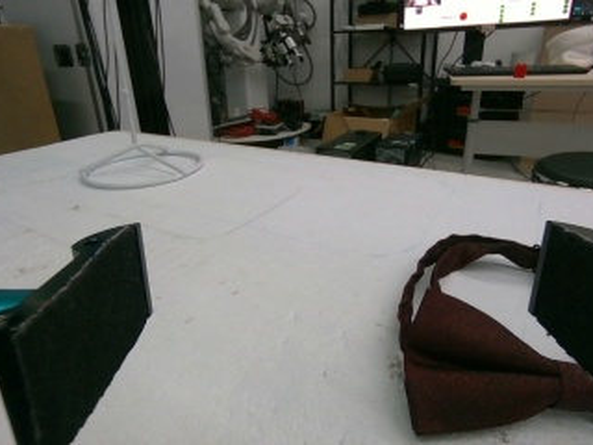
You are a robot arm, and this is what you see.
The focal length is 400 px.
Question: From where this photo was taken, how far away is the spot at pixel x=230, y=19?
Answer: about 2.91 meters

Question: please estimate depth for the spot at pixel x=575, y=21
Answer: about 1.43 meters

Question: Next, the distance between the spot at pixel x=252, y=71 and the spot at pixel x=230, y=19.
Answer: about 0.43 meters

